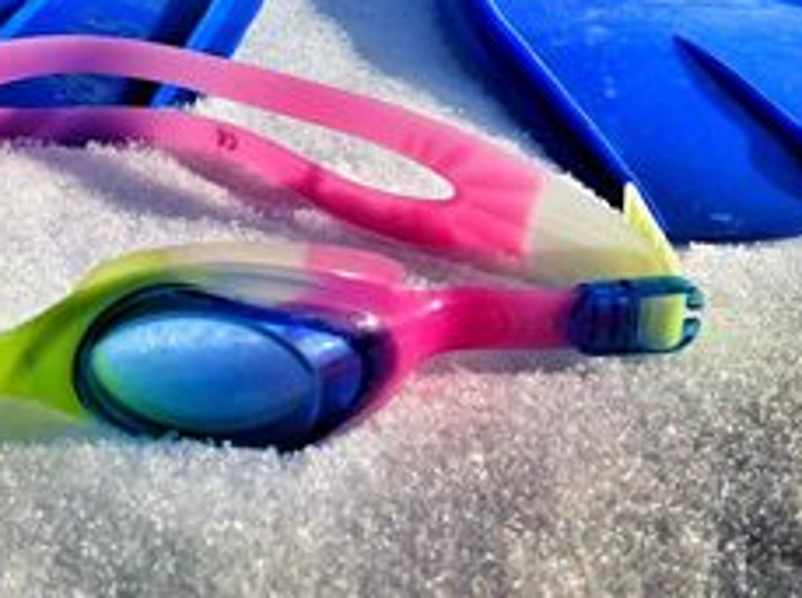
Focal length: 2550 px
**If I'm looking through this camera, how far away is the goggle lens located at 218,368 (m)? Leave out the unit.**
0.406

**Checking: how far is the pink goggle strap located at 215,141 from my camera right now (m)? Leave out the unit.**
0.520

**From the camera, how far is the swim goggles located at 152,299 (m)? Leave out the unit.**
0.398

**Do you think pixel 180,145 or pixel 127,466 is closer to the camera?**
pixel 127,466

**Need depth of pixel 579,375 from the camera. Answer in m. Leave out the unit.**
0.437

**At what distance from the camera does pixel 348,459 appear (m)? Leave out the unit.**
0.413

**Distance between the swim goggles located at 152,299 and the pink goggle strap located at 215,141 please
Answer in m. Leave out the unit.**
0.124

